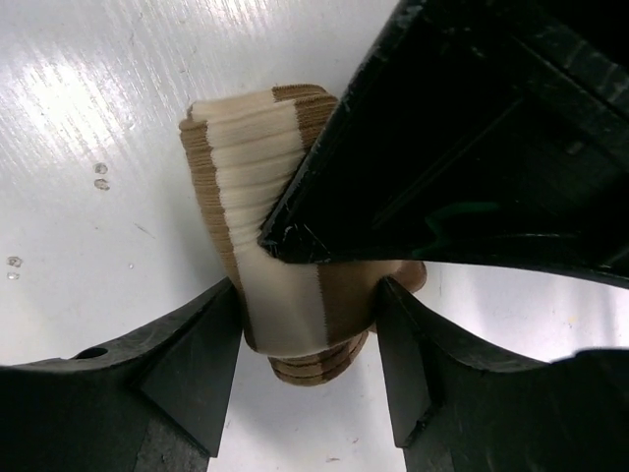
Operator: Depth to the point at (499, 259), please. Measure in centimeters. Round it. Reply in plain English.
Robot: Looking through the camera, the point at (499, 259) is about 9 cm away.
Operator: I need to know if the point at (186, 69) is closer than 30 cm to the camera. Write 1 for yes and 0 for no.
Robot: 1
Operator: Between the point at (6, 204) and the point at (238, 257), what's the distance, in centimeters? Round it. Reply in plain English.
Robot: From the point at (6, 204) to the point at (238, 257) it is 8 cm.
